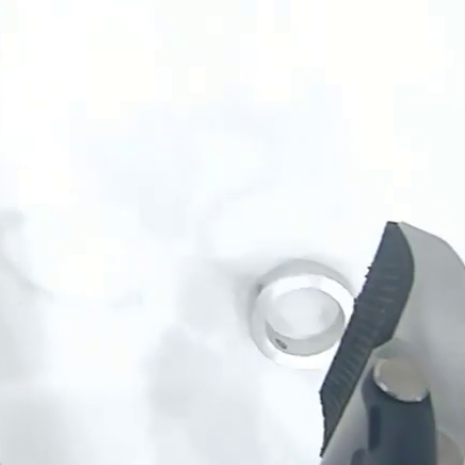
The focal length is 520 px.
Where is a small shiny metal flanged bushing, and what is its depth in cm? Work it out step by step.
Pixel: (309, 351)
Edges: (276, 362), (319, 265)
Apparent size = √((319 − 276)² + (362 − 265)²) = 106 px
Real size ≈ 5.1 cm
Depth = focal length × real size ÷ apparent size = 520 × 5.1 ÷ 106 = 25.0 cm
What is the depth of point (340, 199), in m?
0.231
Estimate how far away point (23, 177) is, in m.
0.251
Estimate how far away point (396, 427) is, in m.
0.076
